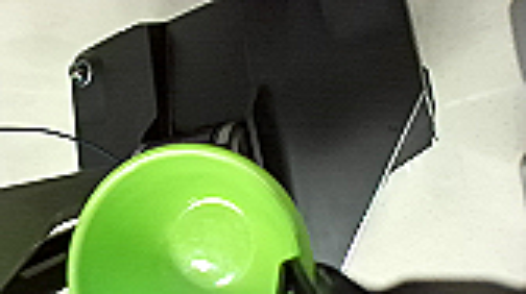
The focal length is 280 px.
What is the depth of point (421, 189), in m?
0.636
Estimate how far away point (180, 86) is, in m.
0.540
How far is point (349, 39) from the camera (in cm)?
38.8
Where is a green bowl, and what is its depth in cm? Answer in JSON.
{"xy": [189, 226], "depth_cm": 18.3}
